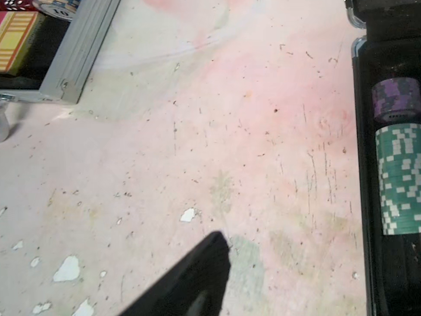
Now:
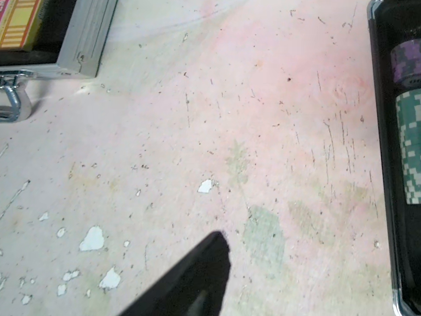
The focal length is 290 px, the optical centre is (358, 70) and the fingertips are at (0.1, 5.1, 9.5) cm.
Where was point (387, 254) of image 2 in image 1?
[363, 284]
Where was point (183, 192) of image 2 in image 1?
[165, 221]
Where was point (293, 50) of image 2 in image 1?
[281, 83]
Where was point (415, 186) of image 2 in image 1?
[391, 217]
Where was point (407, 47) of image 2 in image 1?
[387, 85]
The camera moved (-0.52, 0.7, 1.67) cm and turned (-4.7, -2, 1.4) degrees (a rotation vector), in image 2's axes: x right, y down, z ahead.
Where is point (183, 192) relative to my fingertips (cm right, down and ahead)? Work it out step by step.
In image 1: (165, 221)
Lens distortion: small
With the camera's turn undone = (165, 221) rotated by (4.7, 2, -1.4) degrees = (189, 193)
Parallax in x = 189 - 183 = 6 px, too small to triangulate
Estimated depth: about 24.3 cm
Right of the camera: about -14.7 cm
Down from the camera: about 9.6 cm
Offset = (right, down, depth) - fingertips = (-14.7, 9.6, 24.3) - (0.1, 5.1, 9.5) = (-14.8, 4.5, 14.8) cm
Between the fingers? no
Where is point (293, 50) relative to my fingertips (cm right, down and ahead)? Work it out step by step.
In image 1: (281, 83)
Lens distortion: small, but non-square pixels can throw off triangulation
Estimated depth: about 27.0 cm
Right of the camera: about -6.1 cm
Down from the camera: about -1.7 cm
Offset = (right, down, depth) - fingertips = (-6.1, -1.7, 27.0) - (0.1, 5.1, 9.5) = (-6.2, -6.8, 17.5) cm
Between the fingers? no
